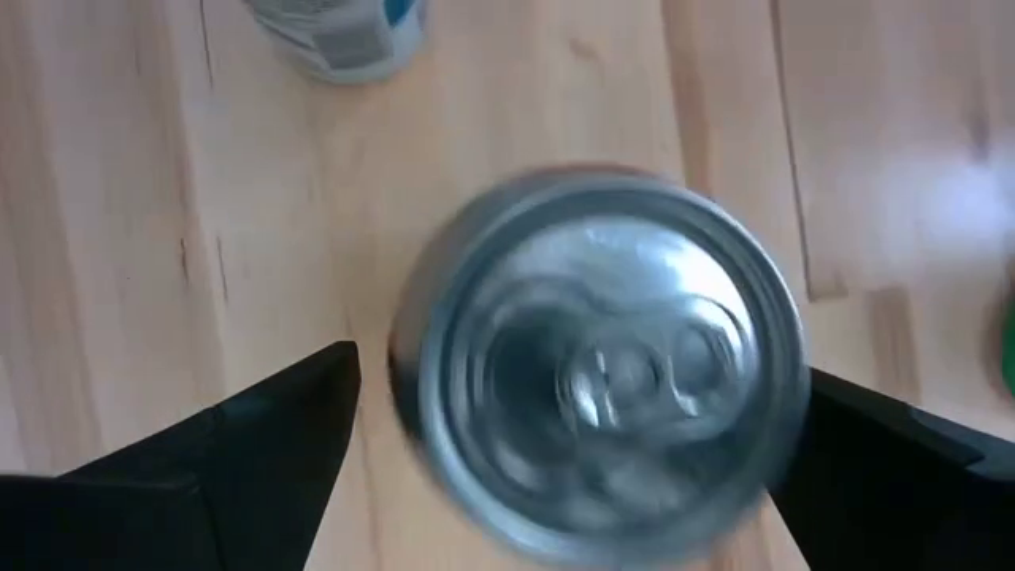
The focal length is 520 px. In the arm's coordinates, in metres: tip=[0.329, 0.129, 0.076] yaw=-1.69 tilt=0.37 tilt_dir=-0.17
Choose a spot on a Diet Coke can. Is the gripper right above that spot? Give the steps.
Diet Coke can: at (600, 368)
Going straight down, the gripper lands at: (554, 367)
Offset right in the picture: about 0.001 m
Offset up in the picture: about 0.006 m
Picture right, in the arm's axes = (cos(yaw), sin(yaw)) = (cos(-1.69), sin(-1.69)) = (-0.119, -0.993)
Picture up, in the arm's axes = (-sin(yaw), cos(yaw)) = (0.993, -0.119)
Move = offset right * picture right + offset up * picture up = 0.001 * (-0.119, -0.993) + 0.006 * (0.993, -0.119) = (0.006, -0.002) m
Goal = tip + move = (0.329, 0.129) + (0.006, -0.002) = (0.335, 0.127) m
Distance to move = sqrt(0.006^2 + (-0.002)^2) = 0.006 m
Lined up (within 0.02 m)? 0.006 < 0.02, so yes
